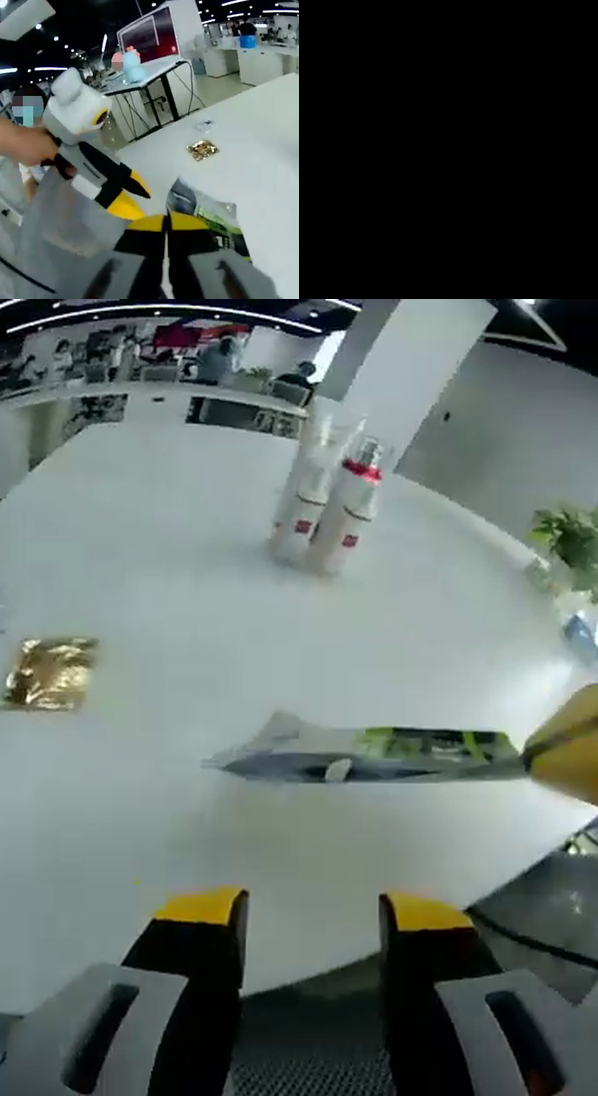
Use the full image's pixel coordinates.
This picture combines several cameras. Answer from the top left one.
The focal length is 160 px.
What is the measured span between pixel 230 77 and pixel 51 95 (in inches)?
152.31

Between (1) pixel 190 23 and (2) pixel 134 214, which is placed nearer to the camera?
(2) pixel 134 214

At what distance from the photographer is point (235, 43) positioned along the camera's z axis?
2.23 meters

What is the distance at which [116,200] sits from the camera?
0.18 metres

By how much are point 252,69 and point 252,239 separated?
9.858 feet

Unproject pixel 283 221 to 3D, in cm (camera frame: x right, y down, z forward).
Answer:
(20.4, 11.8, 15.3)

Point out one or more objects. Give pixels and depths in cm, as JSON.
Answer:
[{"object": "red screen", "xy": [155, 38], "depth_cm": 51.4}]

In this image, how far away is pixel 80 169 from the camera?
0.529 feet

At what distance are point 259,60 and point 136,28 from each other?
8.161 feet

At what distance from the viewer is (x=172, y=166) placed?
0.35 metres

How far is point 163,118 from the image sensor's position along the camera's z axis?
212.3 centimetres

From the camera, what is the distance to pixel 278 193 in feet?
0.63

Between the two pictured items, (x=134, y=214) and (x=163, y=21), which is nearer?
(x=134, y=214)

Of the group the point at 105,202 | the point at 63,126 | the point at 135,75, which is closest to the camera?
the point at 63,126

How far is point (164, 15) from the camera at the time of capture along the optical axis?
426 mm

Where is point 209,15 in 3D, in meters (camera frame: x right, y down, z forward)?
(1.878, -4.545, 3.465)

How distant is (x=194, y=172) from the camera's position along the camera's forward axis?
31.5 centimetres

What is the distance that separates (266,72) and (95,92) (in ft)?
9.51
